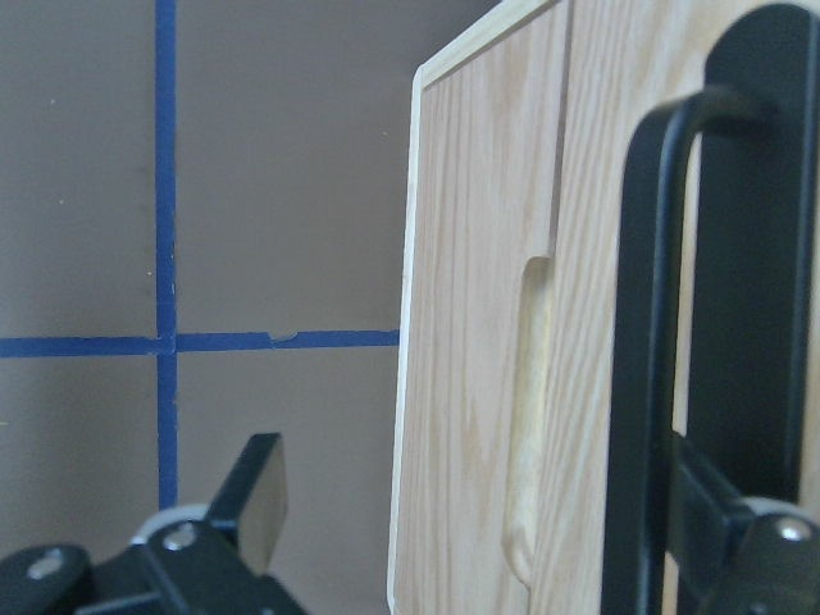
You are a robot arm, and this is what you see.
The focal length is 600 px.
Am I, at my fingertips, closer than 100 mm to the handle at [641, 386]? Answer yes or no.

Yes.

